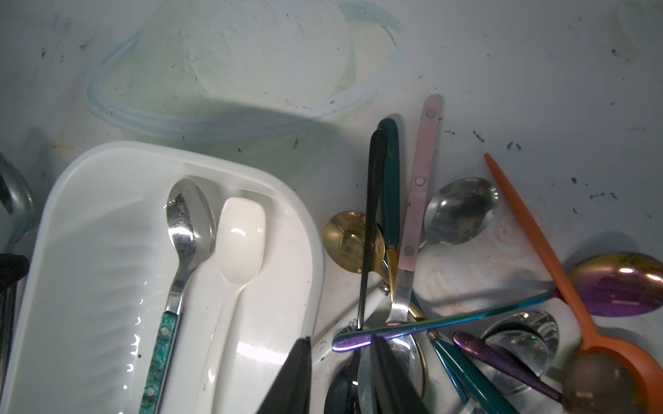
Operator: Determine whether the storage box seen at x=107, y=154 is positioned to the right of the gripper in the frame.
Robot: nope
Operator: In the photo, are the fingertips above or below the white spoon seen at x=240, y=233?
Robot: below
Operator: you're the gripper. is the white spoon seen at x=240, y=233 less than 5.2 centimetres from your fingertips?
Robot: nope
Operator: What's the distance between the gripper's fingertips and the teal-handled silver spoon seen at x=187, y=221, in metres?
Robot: 0.130 metres
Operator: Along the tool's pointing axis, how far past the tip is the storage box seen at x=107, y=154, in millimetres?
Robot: 71 millimetres
